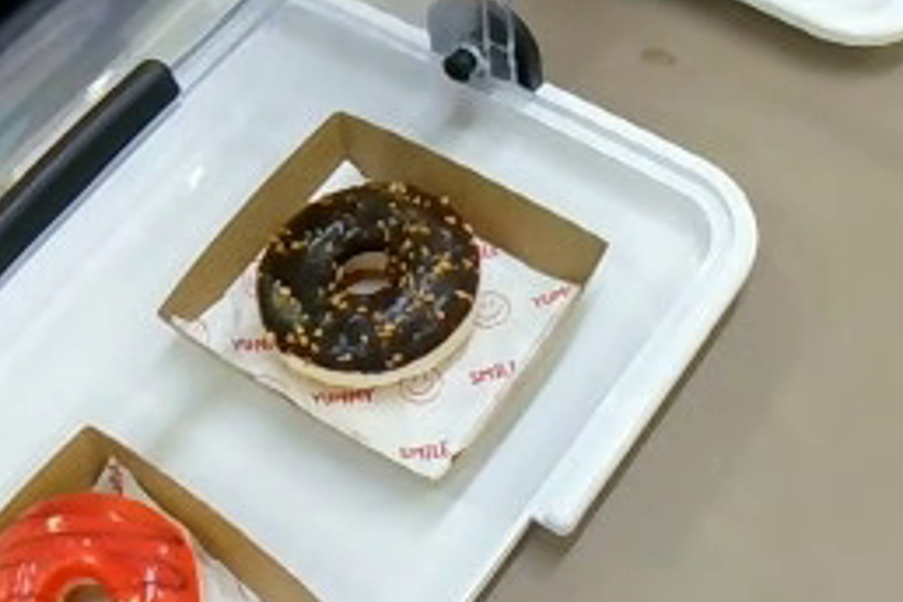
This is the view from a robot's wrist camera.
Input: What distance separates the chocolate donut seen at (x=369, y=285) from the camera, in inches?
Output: Approximately 20.3 in.
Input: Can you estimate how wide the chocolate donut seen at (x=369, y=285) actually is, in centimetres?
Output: 9.0 cm wide.
